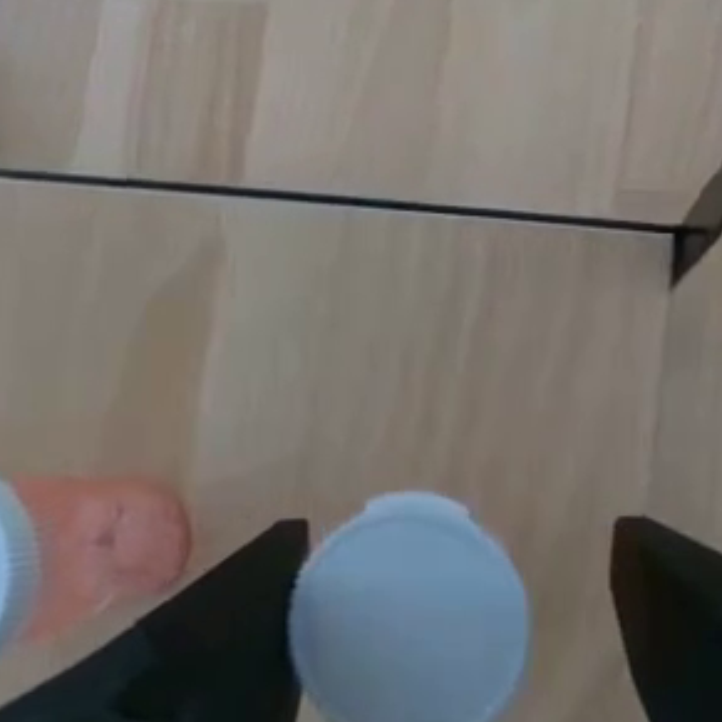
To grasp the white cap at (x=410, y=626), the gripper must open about 2.4 cm.
